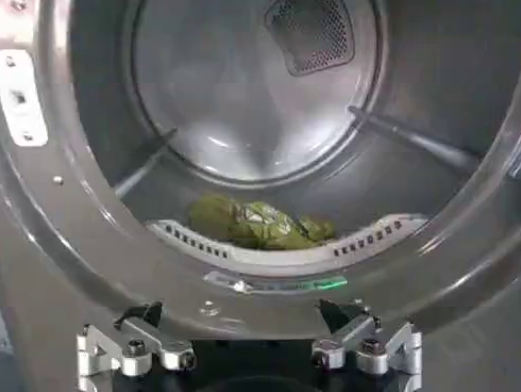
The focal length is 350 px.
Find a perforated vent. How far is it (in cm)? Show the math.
Location: (308, 26)
Edges: (277, 41), (349, 21)
Apparent size = √((349 - 277)² + (41 - 21)²) = 75 px
Real size ≈ 1.1 cm
Depth = focal length · real size / apparent size = 350 · 1.1 / 75 = 5.1 cm
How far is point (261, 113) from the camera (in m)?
0.06
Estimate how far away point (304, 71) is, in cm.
5.7
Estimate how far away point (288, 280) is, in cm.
2.5
